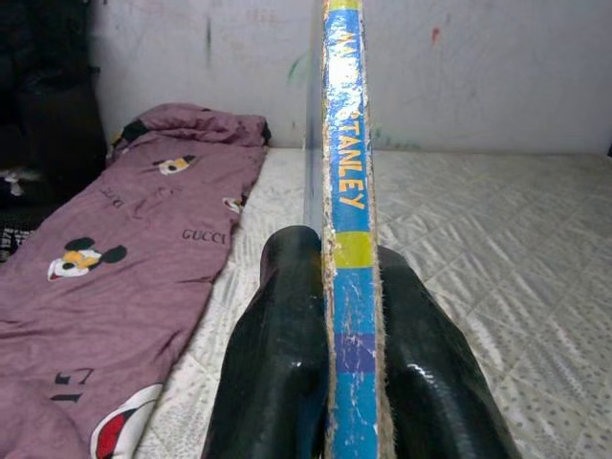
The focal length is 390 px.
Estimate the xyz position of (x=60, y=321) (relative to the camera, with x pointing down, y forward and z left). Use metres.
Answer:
(0.143, 0.587, 0.375)

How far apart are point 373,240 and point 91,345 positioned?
1.949ft

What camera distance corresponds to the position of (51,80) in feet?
3.146

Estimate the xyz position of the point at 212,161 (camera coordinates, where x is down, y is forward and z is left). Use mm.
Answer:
(-194, 1135, 278)

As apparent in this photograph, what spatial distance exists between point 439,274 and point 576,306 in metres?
0.229

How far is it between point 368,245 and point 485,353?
58.3 cm

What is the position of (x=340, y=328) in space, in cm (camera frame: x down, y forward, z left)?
(1.6, 6.2, -0.5)

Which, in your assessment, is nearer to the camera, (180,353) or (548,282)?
(180,353)

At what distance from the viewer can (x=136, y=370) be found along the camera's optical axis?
500mm

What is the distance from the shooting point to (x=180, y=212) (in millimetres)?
872

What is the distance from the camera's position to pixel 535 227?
90.7cm

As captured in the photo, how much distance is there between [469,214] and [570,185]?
44.2 centimetres

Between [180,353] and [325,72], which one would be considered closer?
[325,72]

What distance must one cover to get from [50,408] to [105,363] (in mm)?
90

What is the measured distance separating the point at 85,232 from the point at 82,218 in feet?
0.199

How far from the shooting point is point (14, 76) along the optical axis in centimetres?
90.5

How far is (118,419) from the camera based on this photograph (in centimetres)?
43.8

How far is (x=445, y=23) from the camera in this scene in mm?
1205

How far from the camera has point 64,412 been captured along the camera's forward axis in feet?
1.438

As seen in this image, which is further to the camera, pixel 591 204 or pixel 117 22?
pixel 117 22

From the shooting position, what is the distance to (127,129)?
4.157ft

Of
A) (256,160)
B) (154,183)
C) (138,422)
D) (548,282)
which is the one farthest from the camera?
(256,160)

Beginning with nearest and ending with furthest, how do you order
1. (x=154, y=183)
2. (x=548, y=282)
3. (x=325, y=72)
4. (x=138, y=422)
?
1. (x=325, y=72)
2. (x=138, y=422)
3. (x=548, y=282)
4. (x=154, y=183)
